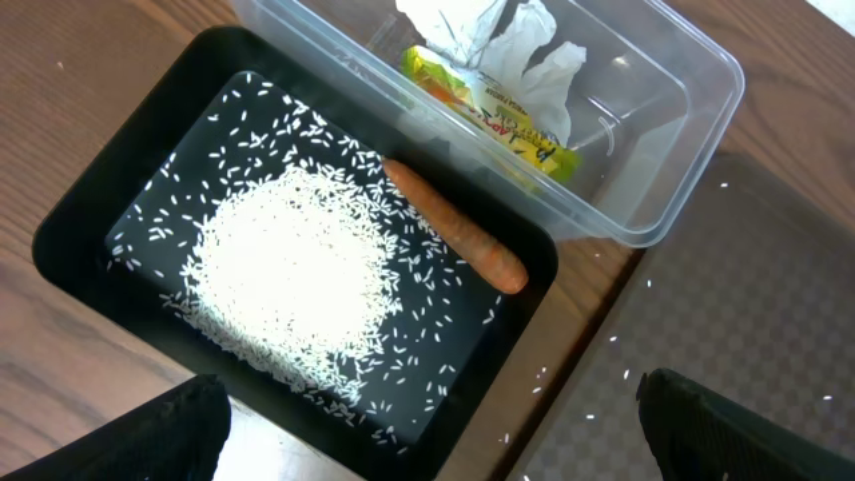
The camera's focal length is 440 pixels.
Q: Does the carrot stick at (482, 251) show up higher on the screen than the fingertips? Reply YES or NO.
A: YES
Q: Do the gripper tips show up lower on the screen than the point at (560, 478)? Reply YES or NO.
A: NO
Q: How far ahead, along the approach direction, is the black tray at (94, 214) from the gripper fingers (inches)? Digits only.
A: 7.0
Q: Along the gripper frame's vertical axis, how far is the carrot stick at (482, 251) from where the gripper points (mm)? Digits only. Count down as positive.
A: 62
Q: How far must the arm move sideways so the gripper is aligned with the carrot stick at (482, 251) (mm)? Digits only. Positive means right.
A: 35
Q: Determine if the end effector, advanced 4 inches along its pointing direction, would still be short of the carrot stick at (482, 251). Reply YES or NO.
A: YES
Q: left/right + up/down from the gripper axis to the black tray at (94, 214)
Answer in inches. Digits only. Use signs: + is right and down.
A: (-8.3, 1.2)
